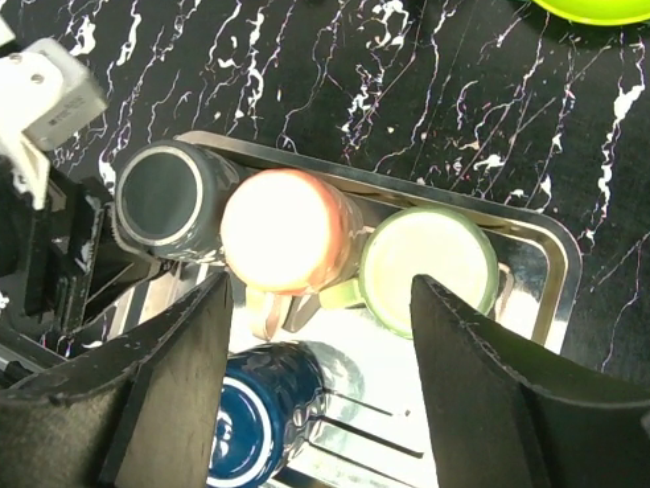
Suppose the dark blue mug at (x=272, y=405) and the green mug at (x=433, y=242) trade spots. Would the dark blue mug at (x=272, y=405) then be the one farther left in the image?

no

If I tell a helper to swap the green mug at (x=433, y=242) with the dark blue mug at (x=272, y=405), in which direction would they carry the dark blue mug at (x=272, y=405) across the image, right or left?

right

